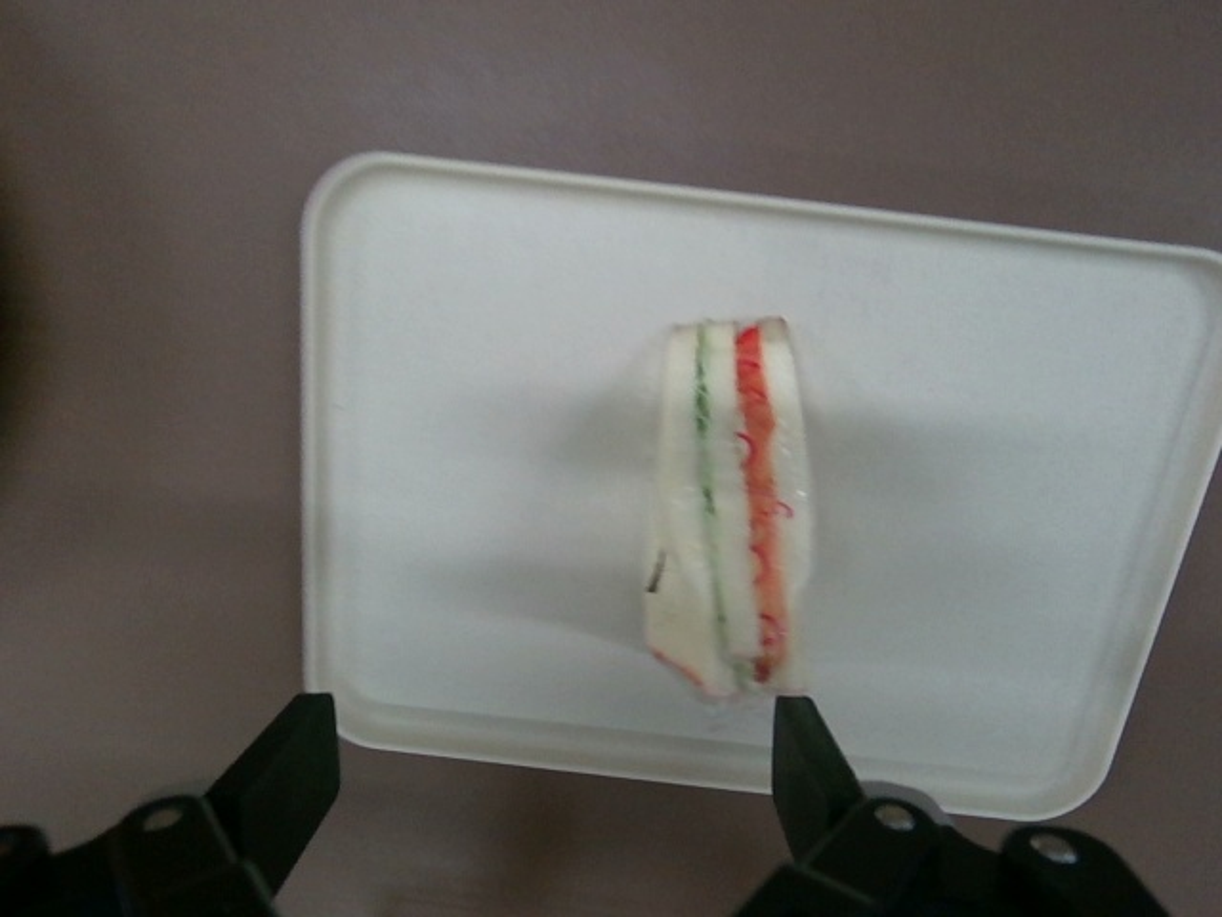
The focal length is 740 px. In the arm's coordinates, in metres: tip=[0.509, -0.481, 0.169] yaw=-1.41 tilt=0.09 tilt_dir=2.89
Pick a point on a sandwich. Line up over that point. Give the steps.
Sandwich: at (732, 507)
Spot straight below the gripper: (600, 493)
Offset right in the image ≈ 0.049 m
Offset up in the image ≈ 0.016 m
Image right, in the arm's axes = (cos(yaw), sin(yaw)) = (cos(-1.41), sin(-1.41)) = (0.160, -0.987)
Image up, in the arm's axes = (-sin(yaw), cos(yaw)) = (0.987, 0.160)
Move = offset right * image right + offset up * image up = 0.049 * (0.160, -0.987) + 0.016 * (0.987, 0.160) = (0.024, -0.046) m
Target = tip + move = (0.509, -0.481) + (0.024, -0.046) = (0.533, -0.527) m
Length of the move = sqrt(0.024^2 + (-0.046)^2) = 0.052 m
Already lined up (within 0.02 m)? 0.052 >= 0.02, so no
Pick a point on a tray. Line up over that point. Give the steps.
Tray: at (478, 383)
Spot straight below the gripper: (600, 493)
Offset right in the image ≈ -0.051 m
Offset up in the image ≈ 0.049 m
Image right, in the arm's axes = (cos(yaw), sin(yaw)) = (cos(-1.41), sin(-1.41)) = (0.160, -0.987)
Image up, in the arm's axes = (-sin(yaw), cos(yaw)) = (0.987, 0.160)
Move = offset right * image right + offset up * image up = -0.051 * (0.160, -0.987) + 0.049 * (0.987, 0.160) = (0.040, 0.058) m
Target = tip + move = (0.509, -0.481) + (0.040, 0.058) = (0.549, -0.423) m
Length of the move = sqrt(0.040^2 + 0.058^2) = 0.070 m
Already lined up (within 0.02 m)? 0.070 >= 0.02, so no
